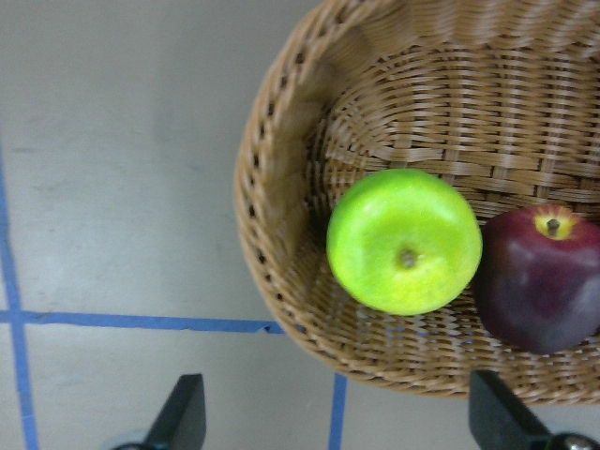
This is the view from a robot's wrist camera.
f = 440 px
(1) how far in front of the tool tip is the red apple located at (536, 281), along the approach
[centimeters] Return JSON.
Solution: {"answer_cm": 8.9}
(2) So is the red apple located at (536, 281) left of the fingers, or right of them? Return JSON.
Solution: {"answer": "right"}
